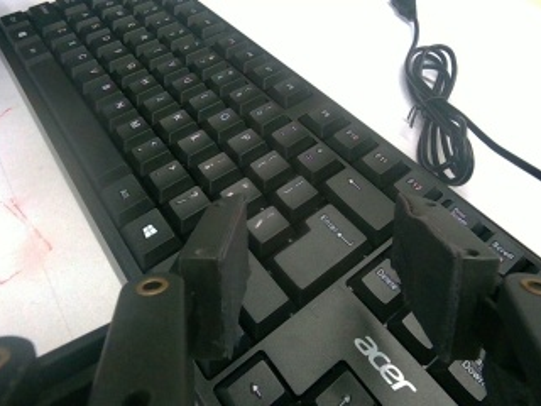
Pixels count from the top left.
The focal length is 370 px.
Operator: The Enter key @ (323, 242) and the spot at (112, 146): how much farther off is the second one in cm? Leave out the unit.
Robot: 4
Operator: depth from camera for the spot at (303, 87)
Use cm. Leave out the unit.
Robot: 19
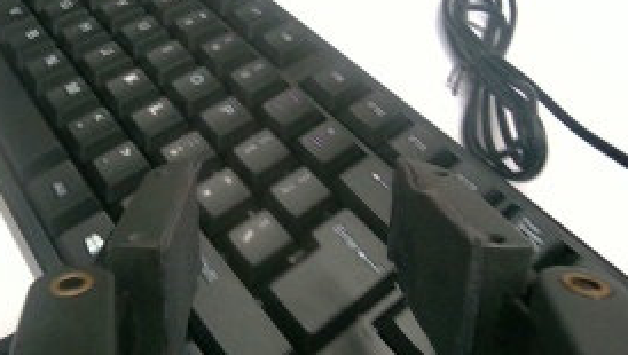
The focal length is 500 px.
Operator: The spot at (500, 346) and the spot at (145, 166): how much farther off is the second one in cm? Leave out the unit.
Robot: 7
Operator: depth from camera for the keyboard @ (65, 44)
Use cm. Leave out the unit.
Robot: 18
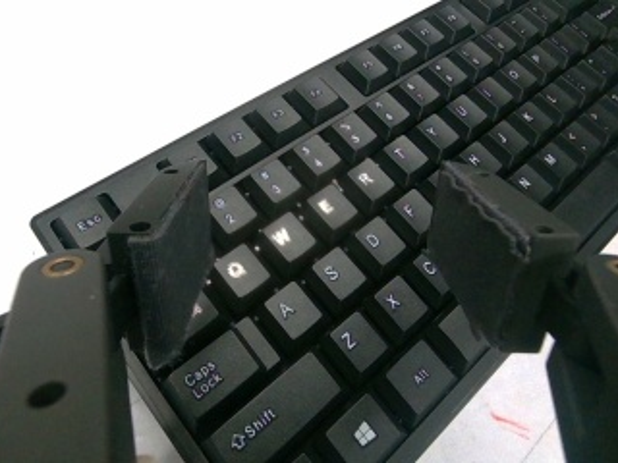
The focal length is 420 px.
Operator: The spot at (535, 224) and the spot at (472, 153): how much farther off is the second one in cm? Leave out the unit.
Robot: 9
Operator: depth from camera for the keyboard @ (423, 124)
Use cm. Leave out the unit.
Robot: 16
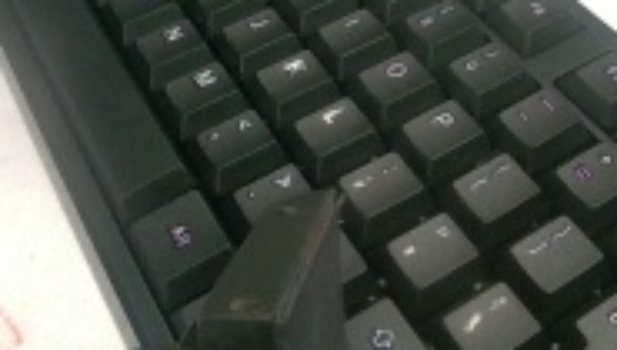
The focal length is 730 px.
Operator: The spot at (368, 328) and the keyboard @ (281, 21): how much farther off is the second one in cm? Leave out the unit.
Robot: 5
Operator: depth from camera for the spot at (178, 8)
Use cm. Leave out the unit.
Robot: 19
